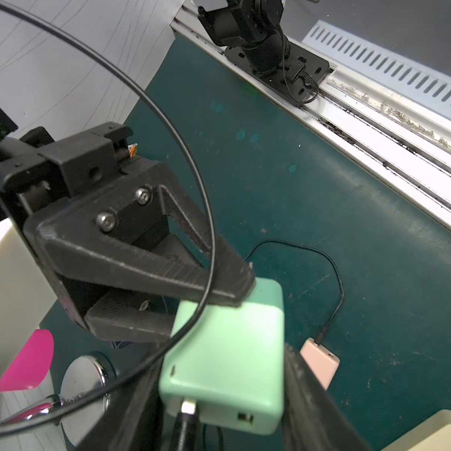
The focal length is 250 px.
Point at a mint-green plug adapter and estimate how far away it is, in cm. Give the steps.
Location: (223, 368)
Endpoints: (166, 355), (283, 356)
Apparent span = sqrt((283 - 166)^2 + (356 - 355)^2) = 117 px
True span ≈ 3.7 cm
Distance from the camera = focal length * true span / apparent span = 250 * 3.7 / 117 = 7.9 cm
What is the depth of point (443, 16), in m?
0.311
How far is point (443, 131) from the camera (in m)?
0.290
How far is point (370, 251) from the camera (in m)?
0.305
